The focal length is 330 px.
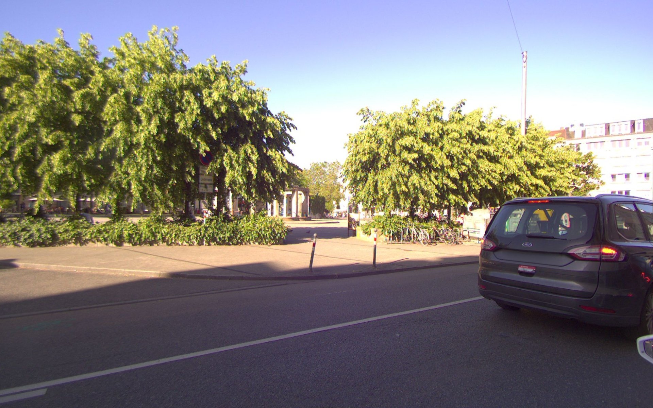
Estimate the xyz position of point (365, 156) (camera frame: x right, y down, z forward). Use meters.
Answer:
(1.72, -2.27, 15.93)

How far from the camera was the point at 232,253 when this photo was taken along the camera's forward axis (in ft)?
36.5

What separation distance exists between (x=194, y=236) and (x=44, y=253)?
15.2 feet

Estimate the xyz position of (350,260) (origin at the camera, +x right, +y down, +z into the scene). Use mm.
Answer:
(647, 1588, 10278)

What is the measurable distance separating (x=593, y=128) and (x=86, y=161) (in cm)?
8504

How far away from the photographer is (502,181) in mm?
18880

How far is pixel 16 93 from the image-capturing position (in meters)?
10.9

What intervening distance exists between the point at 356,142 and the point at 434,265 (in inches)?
359

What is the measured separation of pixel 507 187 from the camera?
18.9 metres

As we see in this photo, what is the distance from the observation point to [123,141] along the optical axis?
38.2 feet

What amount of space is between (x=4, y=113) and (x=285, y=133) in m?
9.56

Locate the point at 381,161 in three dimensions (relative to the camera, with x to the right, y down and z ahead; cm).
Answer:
(264, -219, 1698)

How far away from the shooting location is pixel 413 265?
32.2 feet

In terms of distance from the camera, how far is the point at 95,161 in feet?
40.2

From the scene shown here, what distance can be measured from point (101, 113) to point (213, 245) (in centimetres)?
566

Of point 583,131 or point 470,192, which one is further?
point 583,131

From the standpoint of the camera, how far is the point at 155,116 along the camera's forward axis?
37.9 ft

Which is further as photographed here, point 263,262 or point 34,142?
point 34,142

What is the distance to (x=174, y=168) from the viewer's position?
12.5 meters

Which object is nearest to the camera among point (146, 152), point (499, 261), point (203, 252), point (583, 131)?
point (499, 261)

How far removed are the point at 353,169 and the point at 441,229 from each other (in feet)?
16.8

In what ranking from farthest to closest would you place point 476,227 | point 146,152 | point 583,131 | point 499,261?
point 583,131 > point 146,152 > point 476,227 > point 499,261

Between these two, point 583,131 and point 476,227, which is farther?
point 583,131
